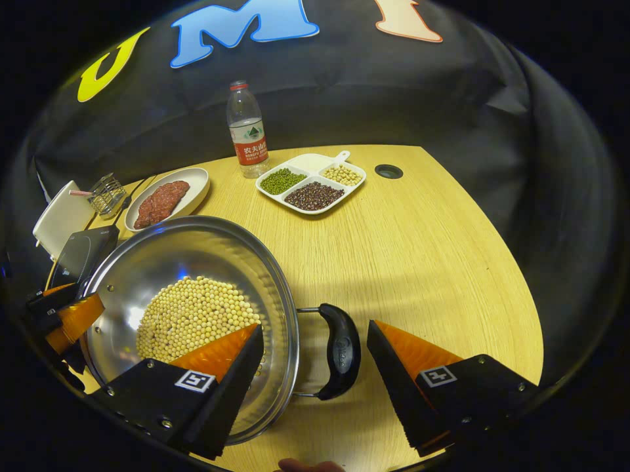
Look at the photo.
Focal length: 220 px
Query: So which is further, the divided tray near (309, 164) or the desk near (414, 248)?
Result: divided tray
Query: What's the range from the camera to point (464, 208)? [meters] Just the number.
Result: 0.278
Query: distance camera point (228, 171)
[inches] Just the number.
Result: 16.9
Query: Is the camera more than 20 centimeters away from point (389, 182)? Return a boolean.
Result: True
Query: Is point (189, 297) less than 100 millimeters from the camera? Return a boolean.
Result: False
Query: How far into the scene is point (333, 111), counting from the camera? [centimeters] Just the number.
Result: 39.5
